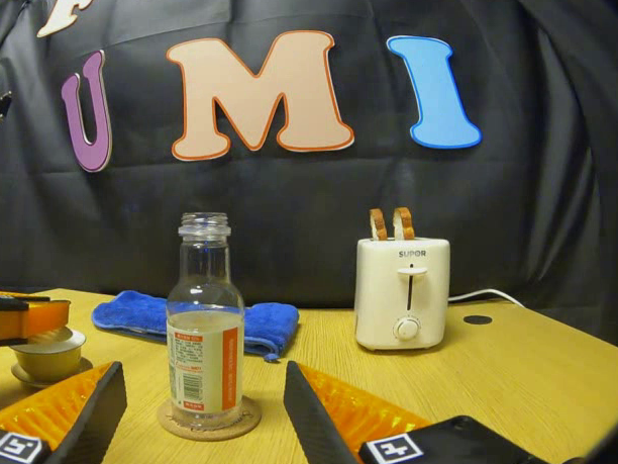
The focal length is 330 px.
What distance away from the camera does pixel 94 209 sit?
0.620m

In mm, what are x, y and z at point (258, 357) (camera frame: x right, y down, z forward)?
(-60, 192, 404)

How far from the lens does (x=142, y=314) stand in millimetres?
450

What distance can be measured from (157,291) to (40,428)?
63.9 cm

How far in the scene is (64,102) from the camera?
0.599 meters

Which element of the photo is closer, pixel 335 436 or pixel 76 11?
pixel 335 436

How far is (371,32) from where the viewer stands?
2.016 feet

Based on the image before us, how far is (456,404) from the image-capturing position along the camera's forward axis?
0.858 feet

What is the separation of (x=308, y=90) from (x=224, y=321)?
1.864ft

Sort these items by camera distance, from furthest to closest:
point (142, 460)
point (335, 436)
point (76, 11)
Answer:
point (76, 11) > point (142, 460) > point (335, 436)

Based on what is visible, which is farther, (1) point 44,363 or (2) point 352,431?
(1) point 44,363

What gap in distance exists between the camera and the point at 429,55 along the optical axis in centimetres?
61.1

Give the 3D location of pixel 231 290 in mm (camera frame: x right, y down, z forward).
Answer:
(-56, 50, 231)

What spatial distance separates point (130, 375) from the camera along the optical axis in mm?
298

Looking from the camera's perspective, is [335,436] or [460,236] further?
[460,236]

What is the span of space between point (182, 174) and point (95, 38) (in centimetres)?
56.3

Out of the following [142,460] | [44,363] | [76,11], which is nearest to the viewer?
[142,460]

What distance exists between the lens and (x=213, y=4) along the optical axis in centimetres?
61.1

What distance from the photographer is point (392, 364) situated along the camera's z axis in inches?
14.99

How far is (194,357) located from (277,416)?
118mm

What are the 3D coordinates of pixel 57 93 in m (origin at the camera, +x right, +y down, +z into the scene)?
(-0.643, -0.440, 0.598)

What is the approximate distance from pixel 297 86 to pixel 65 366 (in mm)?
669

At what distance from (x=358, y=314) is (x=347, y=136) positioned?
0.381 meters
